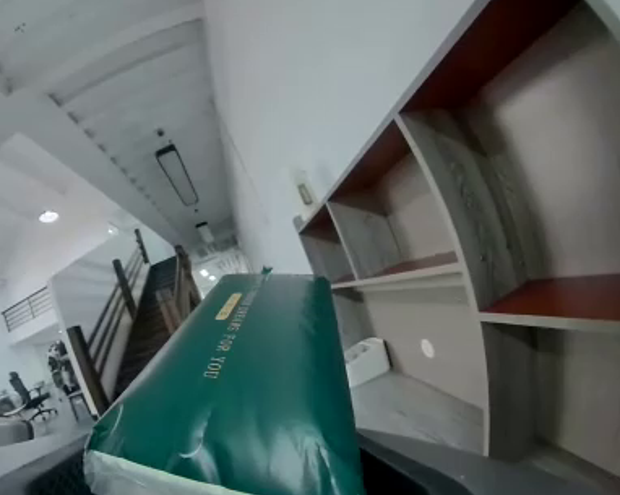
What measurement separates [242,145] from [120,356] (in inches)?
138.33

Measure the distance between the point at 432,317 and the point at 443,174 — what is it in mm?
377

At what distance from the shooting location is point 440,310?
1.804ft

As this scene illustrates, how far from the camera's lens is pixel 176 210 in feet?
12.099

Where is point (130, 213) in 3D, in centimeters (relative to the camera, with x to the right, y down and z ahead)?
(-218.1, -54.2, 257.3)

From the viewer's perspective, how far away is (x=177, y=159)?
2.090 m

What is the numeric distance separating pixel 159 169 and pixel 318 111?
2598 mm

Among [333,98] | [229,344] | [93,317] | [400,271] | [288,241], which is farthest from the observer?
[93,317]

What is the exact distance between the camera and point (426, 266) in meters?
0.410

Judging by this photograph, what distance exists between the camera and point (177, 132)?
2.244m

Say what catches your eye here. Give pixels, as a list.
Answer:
- tissue pack [250, 387]
- shelf [494, 266]

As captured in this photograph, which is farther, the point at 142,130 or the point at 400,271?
the point at 142,130

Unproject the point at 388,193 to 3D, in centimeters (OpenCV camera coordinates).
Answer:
(19.2, -13.1, 62.7)

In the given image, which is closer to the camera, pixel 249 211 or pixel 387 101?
pixel 387 101

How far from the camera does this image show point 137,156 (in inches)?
85.34

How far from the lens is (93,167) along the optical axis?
5.595 feet

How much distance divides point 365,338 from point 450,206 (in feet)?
2.294

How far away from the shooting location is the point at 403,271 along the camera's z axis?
0.460 metres
